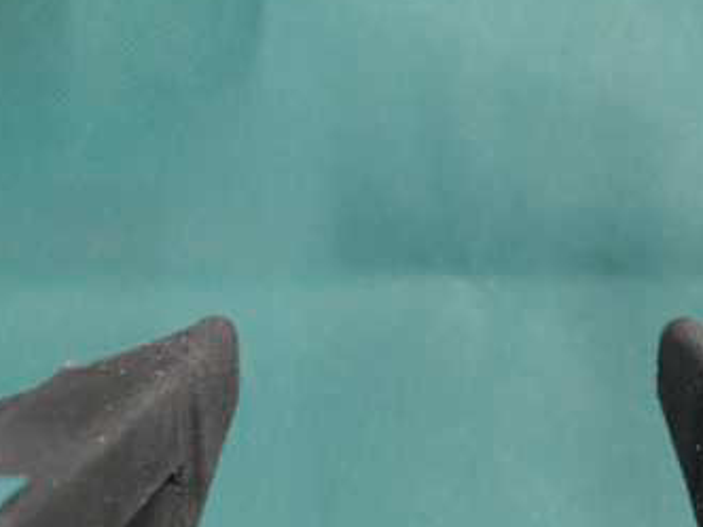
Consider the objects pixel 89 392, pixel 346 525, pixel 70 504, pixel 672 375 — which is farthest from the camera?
pixel 346 525

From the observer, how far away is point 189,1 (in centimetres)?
29.4

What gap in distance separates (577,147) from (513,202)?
0.018 metres

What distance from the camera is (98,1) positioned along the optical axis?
29.5 cm

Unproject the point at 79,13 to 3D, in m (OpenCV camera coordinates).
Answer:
(-0.057, -0.053, 0.295)

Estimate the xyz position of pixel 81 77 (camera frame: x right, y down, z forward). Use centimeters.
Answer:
(-5.6, -3.9, 29.2)

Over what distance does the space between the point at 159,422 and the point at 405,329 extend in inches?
5.60

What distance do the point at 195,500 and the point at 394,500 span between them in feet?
0.399

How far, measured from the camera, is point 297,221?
0.284 meters

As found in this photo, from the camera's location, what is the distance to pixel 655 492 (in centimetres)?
27.0

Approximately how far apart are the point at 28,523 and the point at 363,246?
180 millimetres

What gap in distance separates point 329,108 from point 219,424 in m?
0.135

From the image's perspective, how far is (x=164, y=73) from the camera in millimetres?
291

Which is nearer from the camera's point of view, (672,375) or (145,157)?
(672,375)

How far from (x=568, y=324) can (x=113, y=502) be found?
16.5cm

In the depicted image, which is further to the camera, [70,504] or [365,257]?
[365,257]

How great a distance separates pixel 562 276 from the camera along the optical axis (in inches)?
11.01

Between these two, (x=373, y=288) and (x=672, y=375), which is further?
(x=373, y=288)

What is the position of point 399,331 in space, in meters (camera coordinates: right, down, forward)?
(0.010, 0.013, 0.279)

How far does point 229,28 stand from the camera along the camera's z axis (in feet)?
0.960

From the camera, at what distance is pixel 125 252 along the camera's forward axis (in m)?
0.284

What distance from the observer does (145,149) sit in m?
0.288

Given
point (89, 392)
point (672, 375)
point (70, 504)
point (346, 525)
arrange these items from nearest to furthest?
point (70, 504) < point (89, 392) < point (672, 375) < point (346, 525)
